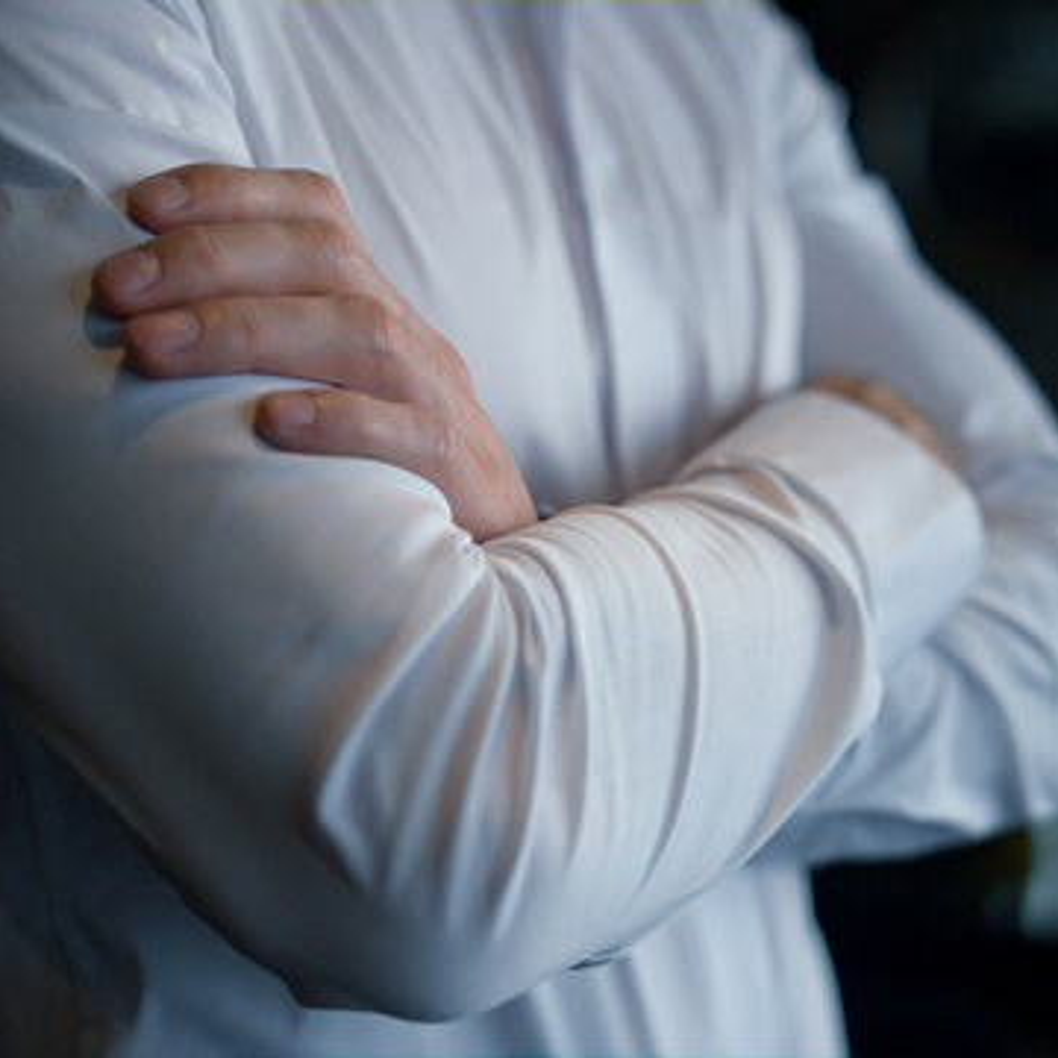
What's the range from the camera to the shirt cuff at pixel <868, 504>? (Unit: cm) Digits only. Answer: 86.1
